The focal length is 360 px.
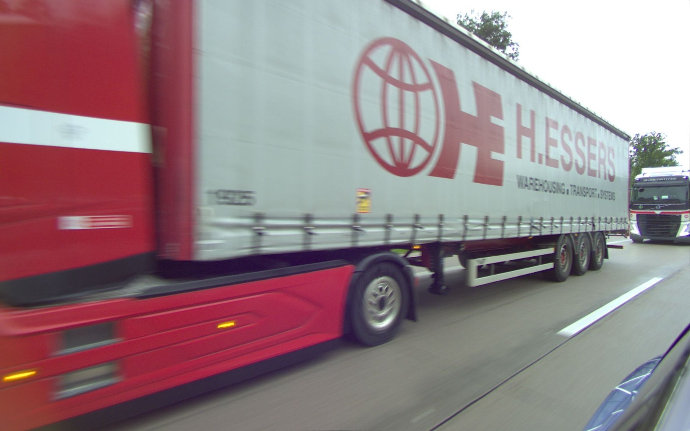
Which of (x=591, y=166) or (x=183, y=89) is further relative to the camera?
(x=591, y=166)

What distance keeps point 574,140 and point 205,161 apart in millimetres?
8237

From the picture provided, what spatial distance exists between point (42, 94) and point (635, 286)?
952cm

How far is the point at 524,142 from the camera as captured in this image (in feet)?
20.6

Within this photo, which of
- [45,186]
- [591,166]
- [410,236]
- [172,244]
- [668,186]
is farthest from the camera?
[668,186]

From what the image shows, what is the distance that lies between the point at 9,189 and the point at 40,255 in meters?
0.39

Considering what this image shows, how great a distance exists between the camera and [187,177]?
2622 millimetres

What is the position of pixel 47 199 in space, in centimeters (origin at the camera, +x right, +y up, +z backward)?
(-173, 7, -211)

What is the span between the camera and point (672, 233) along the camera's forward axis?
1752 cm

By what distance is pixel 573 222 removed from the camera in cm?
782

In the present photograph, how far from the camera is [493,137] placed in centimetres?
558

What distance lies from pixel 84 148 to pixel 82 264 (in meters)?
0.70

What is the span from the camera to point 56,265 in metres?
2.17

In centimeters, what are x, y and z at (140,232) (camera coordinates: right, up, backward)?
(-137, -14, -245)

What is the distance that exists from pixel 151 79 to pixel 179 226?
1004mm

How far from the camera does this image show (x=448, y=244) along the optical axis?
5.31 meters

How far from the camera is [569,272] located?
7.99 meters

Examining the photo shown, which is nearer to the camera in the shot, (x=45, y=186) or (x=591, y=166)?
(x=45, y=186)

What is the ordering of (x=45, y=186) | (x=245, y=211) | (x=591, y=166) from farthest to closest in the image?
(x=591, y=166) → (x=245, y=211) → (x=45, y=186)

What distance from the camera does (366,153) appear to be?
3.78 m

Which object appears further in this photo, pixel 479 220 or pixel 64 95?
pixel 479 220

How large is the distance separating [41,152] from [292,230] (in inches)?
71.1

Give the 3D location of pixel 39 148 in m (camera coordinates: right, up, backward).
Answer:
(-1.75, 0.35, -2.08)
